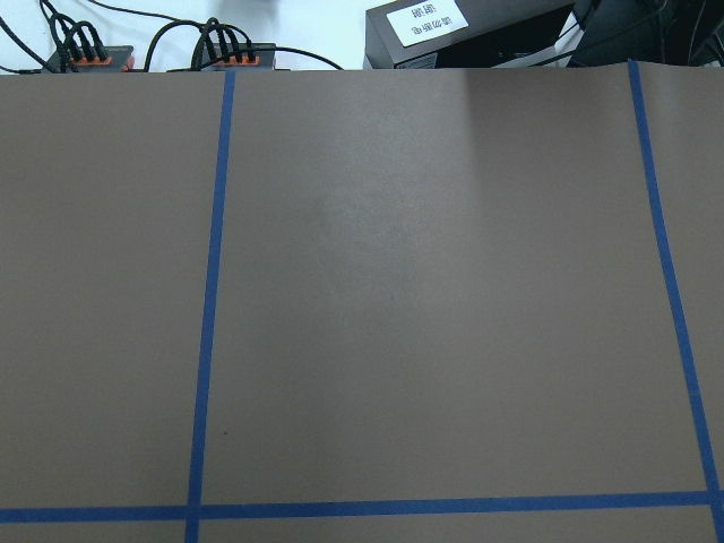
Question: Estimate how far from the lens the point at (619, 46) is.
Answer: About 60.3cm.

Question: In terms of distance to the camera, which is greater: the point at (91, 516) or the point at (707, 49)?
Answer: My answer is the point at (707, 49).

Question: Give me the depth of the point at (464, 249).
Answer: The camera is 46.1cm from the point at (464, 249).

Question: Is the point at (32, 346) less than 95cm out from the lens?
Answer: Yes.

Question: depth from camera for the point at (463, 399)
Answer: That's 42.1cm.

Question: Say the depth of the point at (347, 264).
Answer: Depth: 45.6cm.

